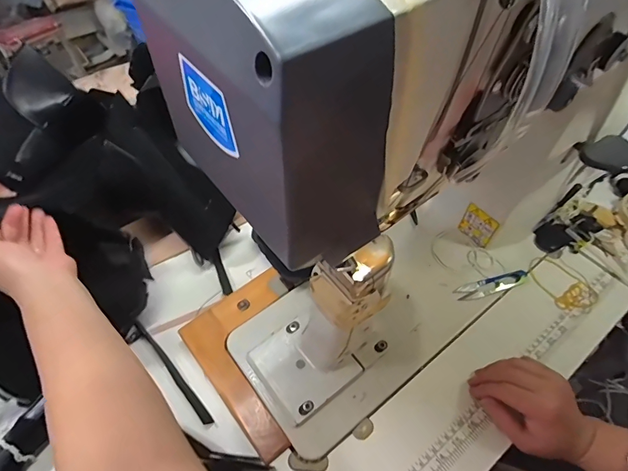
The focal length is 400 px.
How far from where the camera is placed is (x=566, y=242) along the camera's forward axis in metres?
0.572

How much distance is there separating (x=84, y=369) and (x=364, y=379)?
287 millimetres

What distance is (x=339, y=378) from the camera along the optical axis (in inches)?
18.05

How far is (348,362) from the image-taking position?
0.467 m

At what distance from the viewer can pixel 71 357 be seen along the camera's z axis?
0.333 metres

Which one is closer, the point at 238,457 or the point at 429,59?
the point at 429,59

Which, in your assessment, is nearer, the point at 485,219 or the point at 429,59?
the point at 429,59

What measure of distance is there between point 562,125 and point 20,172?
0.700 m

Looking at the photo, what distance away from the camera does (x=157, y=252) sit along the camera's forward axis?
2.139ft

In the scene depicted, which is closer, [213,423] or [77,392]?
[77,392]

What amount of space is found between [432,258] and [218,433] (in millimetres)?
351

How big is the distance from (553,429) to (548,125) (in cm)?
30.6

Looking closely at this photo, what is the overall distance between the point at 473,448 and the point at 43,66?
754 millimetres

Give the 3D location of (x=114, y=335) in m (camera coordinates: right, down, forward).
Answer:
(-0.185, 0.093, 0.371)

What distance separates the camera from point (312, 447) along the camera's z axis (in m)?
0.423

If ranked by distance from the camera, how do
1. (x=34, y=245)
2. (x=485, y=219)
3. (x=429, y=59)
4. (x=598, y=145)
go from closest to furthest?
(x=429, y=59), (x=598, y=145), (x=34, y=245), (x=485, y=219)

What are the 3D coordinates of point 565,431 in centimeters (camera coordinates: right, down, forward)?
(24.3, 19.0, 38.6)

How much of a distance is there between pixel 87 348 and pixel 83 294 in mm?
68

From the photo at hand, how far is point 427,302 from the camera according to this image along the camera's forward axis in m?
0.525

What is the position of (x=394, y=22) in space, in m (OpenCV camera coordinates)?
(0.028, -0.073, 0.136)

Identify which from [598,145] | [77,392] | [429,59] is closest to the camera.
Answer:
[429,59]

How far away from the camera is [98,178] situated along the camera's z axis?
0.551 metres

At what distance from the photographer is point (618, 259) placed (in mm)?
549
